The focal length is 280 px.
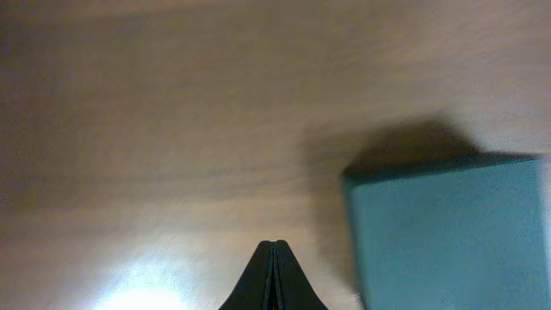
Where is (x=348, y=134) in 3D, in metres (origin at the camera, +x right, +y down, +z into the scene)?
(0.099, -0.029, 0.387)

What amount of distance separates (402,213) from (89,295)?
46.9 cm

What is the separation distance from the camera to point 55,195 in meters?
0.416

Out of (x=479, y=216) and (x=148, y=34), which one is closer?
(x=479, y=216)

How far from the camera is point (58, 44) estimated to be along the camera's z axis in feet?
1.308

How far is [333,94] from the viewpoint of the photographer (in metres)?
0.385

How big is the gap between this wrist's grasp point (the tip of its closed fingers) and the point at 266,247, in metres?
0.011

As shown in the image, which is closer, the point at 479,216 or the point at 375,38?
the point at 479,216

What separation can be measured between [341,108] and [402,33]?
0.131m

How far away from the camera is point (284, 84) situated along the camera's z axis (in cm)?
38.7

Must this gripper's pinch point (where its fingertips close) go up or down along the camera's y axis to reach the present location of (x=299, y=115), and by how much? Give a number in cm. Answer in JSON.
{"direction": "up", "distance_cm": 8.9}

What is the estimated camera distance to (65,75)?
0.401 metres

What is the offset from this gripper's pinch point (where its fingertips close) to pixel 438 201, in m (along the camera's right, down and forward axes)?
(0.179, 0.016, 0.209)

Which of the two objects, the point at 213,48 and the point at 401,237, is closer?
the point at 401,237

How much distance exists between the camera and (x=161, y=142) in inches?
15.80

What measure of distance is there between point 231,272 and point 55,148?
0.319m

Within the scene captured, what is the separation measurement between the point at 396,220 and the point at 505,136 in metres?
0.213

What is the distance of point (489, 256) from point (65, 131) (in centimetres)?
57.6

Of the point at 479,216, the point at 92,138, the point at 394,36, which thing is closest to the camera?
the point at 479,216

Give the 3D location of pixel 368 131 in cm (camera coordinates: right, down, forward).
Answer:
(12.6, -3.4, 38.5)

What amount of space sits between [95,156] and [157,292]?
224mm

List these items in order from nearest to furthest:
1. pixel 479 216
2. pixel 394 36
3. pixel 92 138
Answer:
pixel 479 216, pixel 394 36, pixel 92 138

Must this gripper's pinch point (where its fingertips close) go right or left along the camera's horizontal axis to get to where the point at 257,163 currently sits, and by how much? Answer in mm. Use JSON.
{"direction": "left", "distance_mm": 25}

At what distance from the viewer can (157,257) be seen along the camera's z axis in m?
0.416

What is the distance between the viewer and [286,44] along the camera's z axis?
0.385 m

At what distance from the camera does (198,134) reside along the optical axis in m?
0.398

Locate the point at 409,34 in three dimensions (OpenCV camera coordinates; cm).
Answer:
(18.0, -16.4, 37.6)
